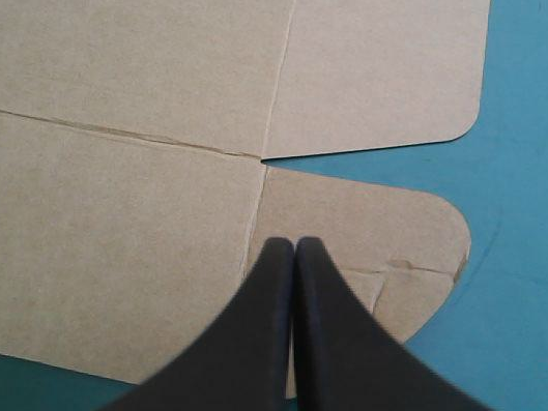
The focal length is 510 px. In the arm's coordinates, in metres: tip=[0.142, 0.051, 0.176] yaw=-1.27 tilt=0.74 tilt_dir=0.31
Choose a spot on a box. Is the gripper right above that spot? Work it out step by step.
Box: pixel (114, 71)
Where the gripper would land: (290, 303)
Offset right in the image ≈ -0.088 m
Offset up in the image ≈ 0.108 m
Image right, in the arm's axes = (cos(yaw), sin(yaw)) = (cos(-1.27), sin(-1.27)) = (0.296, -0.955)
Image up, in the arm's axes = (-sin(yaw), cos(yaw)) = (0.955, 0.296)
Move = offset right * image right + offset up * image up = -0.088 * (0.296, -0.955) + 0.108 * (0.955, 0.296) = (0.077, 0.116) m
Goal = tip + move = (0.142, 0.051) + (0.077, 0.116) = (0.219, 0.167) m
Distance to move = sqrt(0.077^2 + 0.116^2) = 0.139 m
Lined up (within 0.02 m)? 0.139 >= 0.02, so no
